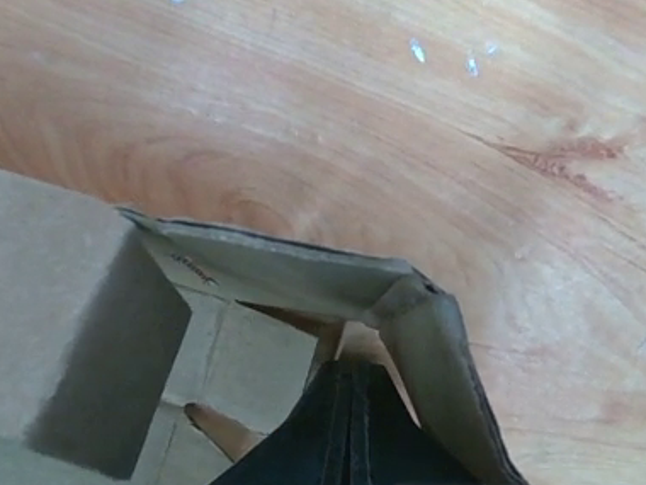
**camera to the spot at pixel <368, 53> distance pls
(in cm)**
It's about 14.6 cm away.

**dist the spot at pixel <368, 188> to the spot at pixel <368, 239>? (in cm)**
I'd say 1.0 cm.

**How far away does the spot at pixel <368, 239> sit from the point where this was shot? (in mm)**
I'd estimate 149 mm.

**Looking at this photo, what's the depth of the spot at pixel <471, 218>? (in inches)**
I'd say 5.8 in.

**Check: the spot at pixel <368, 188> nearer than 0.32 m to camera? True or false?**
True.

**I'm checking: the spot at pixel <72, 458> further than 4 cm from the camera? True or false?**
True.

